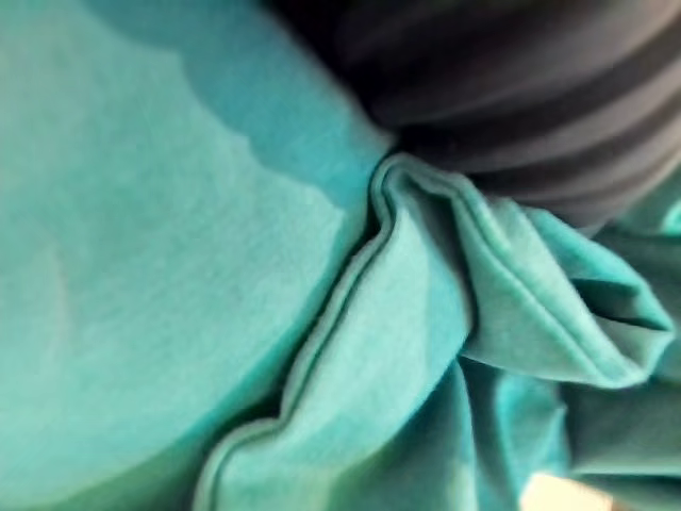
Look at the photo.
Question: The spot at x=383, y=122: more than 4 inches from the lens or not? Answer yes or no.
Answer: No.

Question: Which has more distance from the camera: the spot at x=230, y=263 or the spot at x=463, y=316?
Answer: spot at x=463, y=316

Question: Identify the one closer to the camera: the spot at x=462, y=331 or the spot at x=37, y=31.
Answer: spot at x=37, y=31

